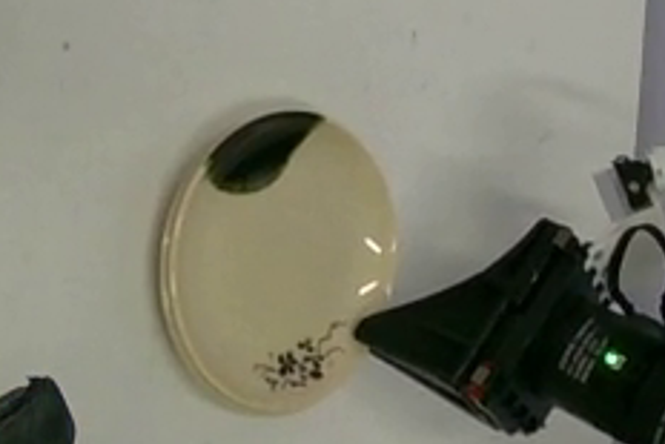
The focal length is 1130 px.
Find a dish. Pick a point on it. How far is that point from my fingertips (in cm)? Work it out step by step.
Where the fingertips would meet: at (384, 413), depth ≈ 14.9 cm
Dish: at (276, 250), depth ≈ 58.6 cm
Forward = object depth - fingertip depth = 58.6 - 14.9 = 43.7 cm
Right of the fingertips ≈ -7.3 cm
Down from the fingertips ≈ -3.3 cm
Total distance = √(forward² + right² + down²) = √(43.7² + (-7.3)² + (-3.3)²) = 44.4 cm
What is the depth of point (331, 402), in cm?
62.9
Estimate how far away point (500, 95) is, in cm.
73.2
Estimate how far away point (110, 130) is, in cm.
50.9
